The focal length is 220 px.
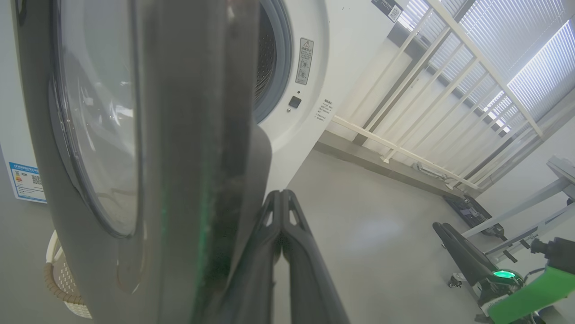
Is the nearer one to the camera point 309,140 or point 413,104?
point 309,140

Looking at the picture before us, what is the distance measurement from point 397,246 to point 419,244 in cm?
20.4

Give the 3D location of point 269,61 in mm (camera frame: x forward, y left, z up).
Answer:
(413, 33, 176)

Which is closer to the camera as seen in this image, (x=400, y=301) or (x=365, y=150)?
(x=400, y=301)

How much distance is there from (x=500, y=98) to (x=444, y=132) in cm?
41.2

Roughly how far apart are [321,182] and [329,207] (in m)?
0.17

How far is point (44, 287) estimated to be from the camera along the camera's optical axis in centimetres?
40.2

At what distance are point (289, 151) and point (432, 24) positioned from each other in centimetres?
124.9

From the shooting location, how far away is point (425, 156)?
1751mm

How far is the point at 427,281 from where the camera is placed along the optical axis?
99.6 centimetres

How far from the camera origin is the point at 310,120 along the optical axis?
489 mm

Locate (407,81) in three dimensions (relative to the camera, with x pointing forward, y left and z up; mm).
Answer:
(1423, -771, 481)

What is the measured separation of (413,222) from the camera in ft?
4.39

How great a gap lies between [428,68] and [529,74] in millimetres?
701

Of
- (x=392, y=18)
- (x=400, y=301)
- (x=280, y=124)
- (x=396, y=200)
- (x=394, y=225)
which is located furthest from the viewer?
(x=396, y=200)

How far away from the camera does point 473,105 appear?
59.58 inches

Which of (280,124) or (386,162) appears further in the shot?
(386,162)

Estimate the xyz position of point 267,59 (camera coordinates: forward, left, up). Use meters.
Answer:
(0.412, 0.036, 0.179)

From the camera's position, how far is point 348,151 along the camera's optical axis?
5.106 feet

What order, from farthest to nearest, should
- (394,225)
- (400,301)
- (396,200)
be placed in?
(396,200) → (394,225) → (400,301)

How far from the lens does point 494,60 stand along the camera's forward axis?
4.250ft

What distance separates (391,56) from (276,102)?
119.7 centimetres

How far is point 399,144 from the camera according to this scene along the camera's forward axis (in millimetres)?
1701
